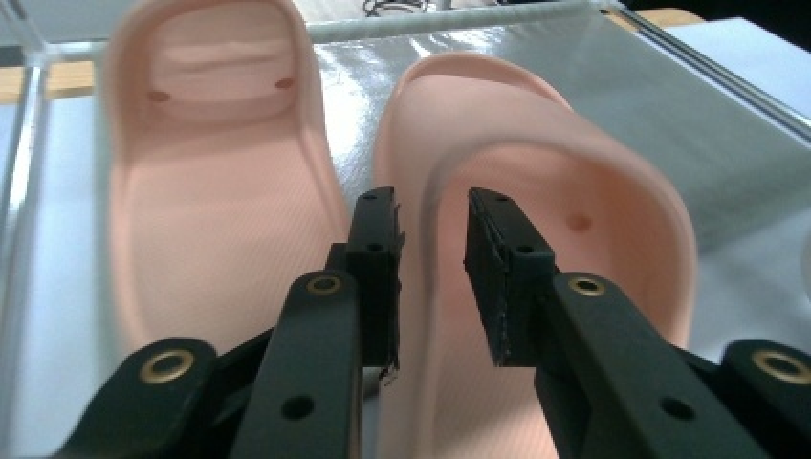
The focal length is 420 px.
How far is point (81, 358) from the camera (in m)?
0.15
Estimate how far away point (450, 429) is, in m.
0.11
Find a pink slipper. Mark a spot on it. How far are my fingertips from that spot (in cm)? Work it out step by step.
Where the fingertips would meet: at (442, 237), depth ≈ 11.2 cm
Pink slipper: at (228, 218), depth ≈ 15.7 cm
Ahead = object depth − fingertip depth = 15.7 − 11.2 = 4.5 cm
Right of the fingertips ≈ -7.7 cm
Down from the fingertips ≈ -0.6 cm
Straight-line distance = √(ahead² + right² + down²) = √(4.5² + (-7.7)² + (-0.6)²) = 8.9 cm
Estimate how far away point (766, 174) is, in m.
0.26
